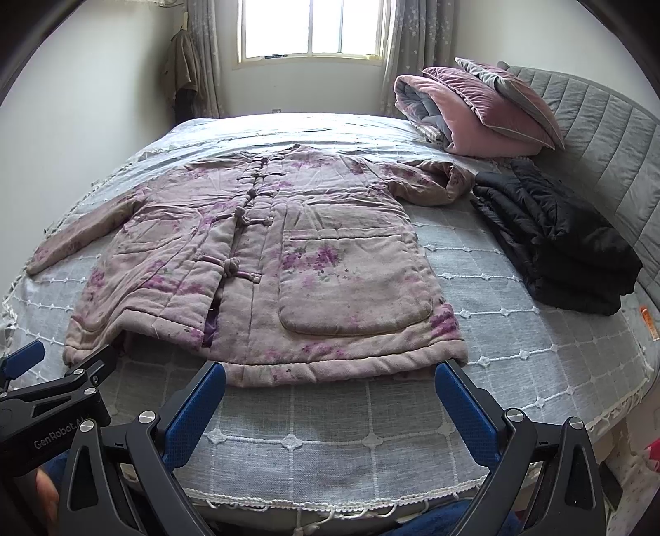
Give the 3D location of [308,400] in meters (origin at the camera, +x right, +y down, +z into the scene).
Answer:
(-0.020, 0.101, 0.213)

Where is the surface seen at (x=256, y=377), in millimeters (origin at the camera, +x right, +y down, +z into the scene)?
(-66, 80, 211)

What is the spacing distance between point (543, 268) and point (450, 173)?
0.323 meters

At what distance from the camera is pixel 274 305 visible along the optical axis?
26.3cm

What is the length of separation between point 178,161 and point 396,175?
761mm

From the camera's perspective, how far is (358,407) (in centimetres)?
21.0

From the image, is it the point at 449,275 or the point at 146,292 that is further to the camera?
the point at 449,275

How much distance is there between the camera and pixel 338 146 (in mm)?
779

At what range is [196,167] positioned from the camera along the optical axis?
0.563 meters

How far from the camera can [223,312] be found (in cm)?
24.5

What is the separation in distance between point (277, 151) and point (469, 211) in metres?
0.543

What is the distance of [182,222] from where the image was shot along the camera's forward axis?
1.254 ft

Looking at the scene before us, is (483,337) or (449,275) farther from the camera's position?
(449,275)

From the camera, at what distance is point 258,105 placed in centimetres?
202.2

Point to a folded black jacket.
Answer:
(557, 247)

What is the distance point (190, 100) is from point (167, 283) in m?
2.497

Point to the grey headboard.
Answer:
[598, 123]

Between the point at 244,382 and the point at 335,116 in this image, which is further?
the point at 335,116

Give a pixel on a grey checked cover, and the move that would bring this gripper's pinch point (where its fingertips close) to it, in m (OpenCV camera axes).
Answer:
(515, 330), offset (0.258, 0.022, 0.154)

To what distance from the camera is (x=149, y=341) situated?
0.774ft
